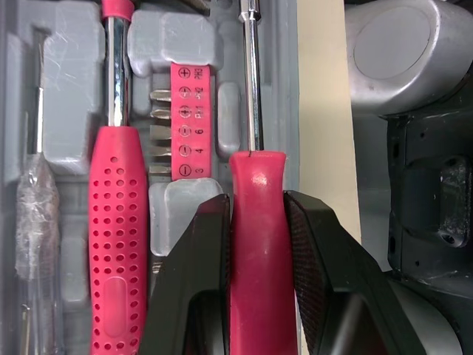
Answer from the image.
What is the longest dimension of the thin metal rod at (x=117, y=63)?
Answer: 4.4 cm.
How far are the screwdriver at (x=117, y=184) and the thin metal rod at (x=117, y=63) from each other?
Answer: 4.9 cm.
